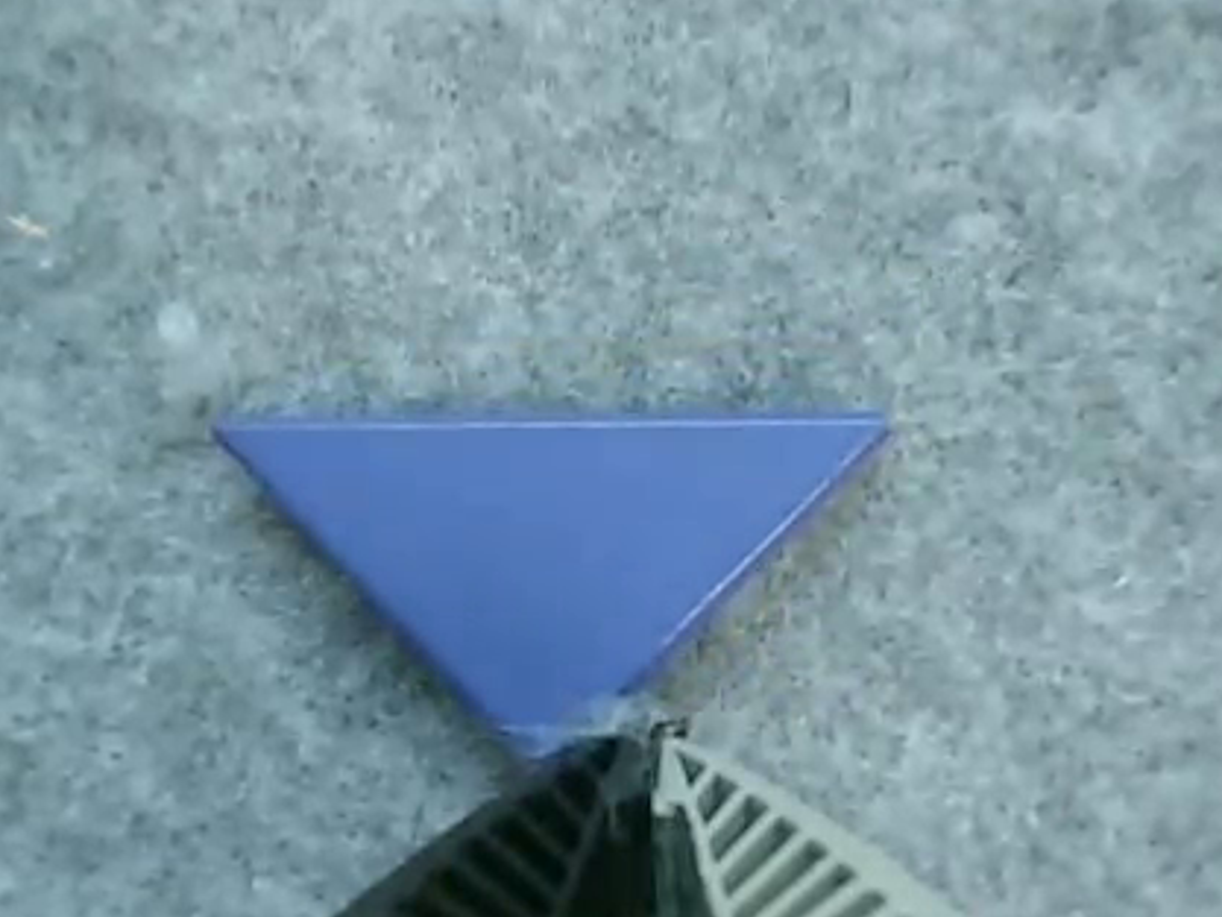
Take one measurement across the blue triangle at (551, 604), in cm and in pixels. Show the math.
True span ≈ 3.0 cm
Edges: (550, 416), (553, 744)
Span in the image = sqrt((553 - 550)^2 + (744 - 416)^2) = 328 px
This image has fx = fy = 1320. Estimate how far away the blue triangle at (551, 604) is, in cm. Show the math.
Depth = focal length * true span / span in the image = 1320 * 3.0 / 328 = 12.1 cm
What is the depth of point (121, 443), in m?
0.130
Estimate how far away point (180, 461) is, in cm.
13.0
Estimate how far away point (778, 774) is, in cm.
12.6
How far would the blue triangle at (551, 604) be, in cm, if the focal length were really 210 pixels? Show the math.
Depth = focal length * true span / span in the image = 210 * 3.0 / 328 = 1.9 cm
